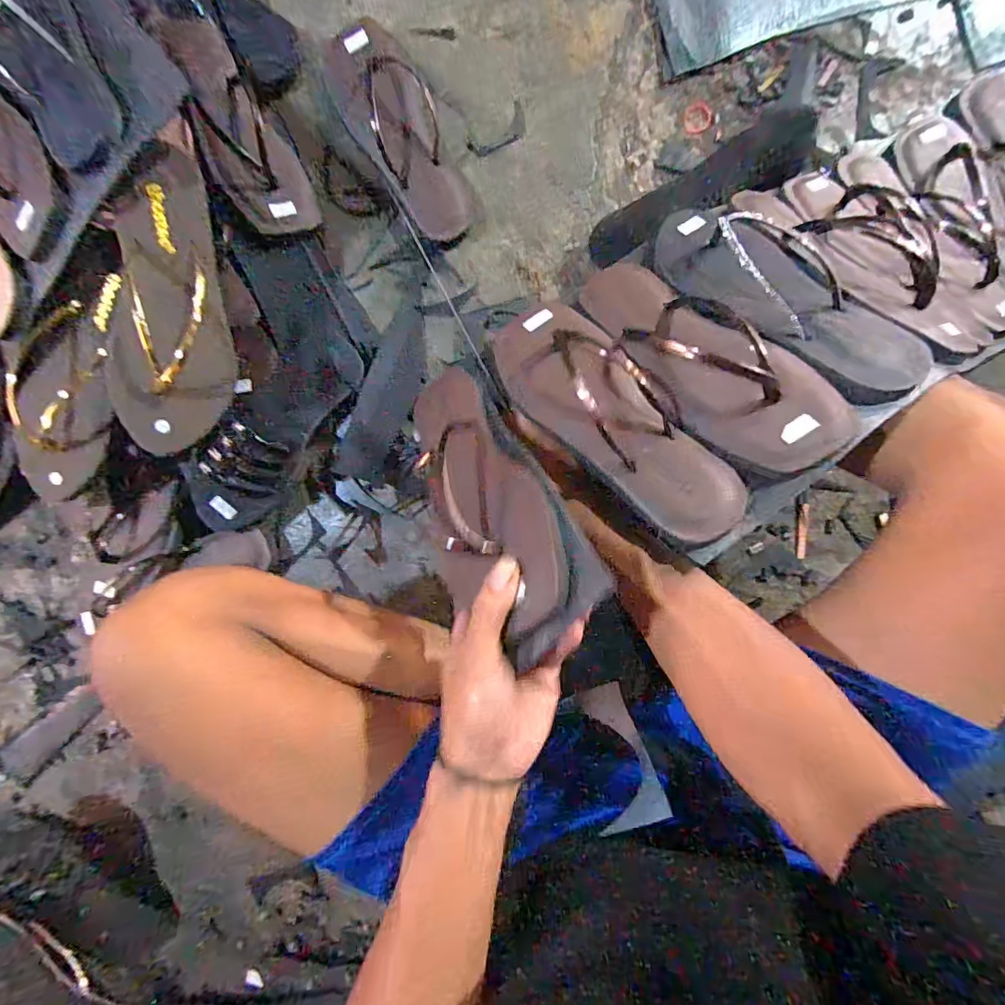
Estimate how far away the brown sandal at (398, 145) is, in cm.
53.5
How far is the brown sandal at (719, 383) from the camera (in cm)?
37.0
